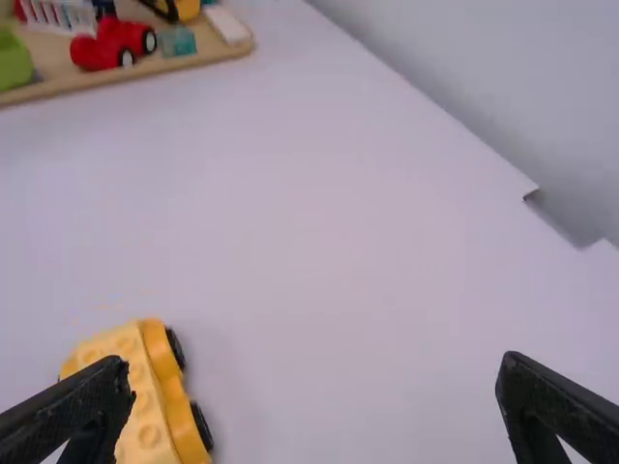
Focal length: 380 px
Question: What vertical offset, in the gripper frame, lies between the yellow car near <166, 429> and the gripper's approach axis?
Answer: Down by 84 mm

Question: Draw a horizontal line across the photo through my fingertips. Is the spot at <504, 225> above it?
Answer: Yes

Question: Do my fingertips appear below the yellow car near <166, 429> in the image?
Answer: No

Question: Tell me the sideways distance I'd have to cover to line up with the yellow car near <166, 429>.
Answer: Left by 68 mm

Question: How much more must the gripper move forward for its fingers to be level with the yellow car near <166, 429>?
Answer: Approx. 47 mm

